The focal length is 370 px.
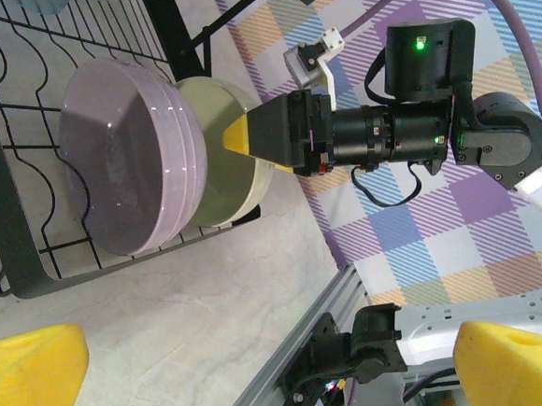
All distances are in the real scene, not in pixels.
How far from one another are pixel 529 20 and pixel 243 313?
663 mm

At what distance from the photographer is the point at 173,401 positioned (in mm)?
351

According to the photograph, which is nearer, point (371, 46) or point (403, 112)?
point (403, 112)

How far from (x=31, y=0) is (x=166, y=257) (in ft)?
0.944

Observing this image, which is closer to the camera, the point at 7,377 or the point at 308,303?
the point at 7,377

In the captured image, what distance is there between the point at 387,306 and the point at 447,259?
0.325 meters

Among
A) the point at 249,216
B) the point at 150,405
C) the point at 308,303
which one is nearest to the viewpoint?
the point at 150,405

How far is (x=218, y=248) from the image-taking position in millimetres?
487

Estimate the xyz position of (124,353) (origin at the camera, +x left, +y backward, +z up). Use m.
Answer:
(0.133, -0.329, -0.137)

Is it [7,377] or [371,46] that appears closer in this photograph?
[7,377]

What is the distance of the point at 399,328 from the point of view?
468 mm

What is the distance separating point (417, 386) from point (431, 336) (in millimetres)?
430

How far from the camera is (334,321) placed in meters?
0.655

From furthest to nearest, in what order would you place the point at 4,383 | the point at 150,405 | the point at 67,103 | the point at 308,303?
the point at 308,303 > the point at 150,405 > the point at 67,103 > the point at 4,383

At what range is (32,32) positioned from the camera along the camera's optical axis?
0.349 metres

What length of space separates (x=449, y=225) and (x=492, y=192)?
3.93 inches

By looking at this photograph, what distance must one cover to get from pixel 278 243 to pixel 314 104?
340 mm

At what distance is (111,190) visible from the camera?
0.339 metres

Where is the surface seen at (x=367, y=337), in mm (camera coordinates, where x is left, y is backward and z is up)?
(-126, -479, -176)

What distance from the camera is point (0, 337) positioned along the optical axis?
0.259 meters

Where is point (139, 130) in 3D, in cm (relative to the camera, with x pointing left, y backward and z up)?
(11.4, -31.8, 6.3)

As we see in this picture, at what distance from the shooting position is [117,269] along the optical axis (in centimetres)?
31.7

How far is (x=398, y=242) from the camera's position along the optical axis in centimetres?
79.4
